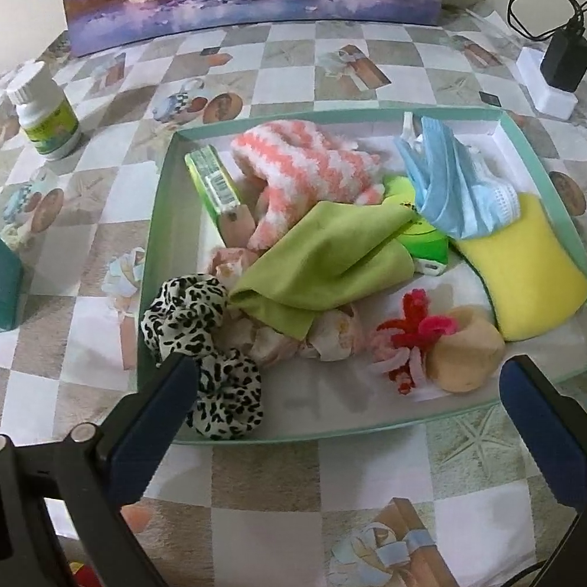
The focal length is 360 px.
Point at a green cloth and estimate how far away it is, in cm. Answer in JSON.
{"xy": [340, 255], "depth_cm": 19.6}
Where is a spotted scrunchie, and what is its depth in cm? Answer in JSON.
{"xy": [186, 311], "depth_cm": 16.7}
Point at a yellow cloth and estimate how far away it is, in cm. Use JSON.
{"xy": [534, 284], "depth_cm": 20.2}
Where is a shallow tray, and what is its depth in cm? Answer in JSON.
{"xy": [310, 399], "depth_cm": 19.3}
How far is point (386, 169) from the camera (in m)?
0.282
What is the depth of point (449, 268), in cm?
23.8
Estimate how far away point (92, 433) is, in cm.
6.1
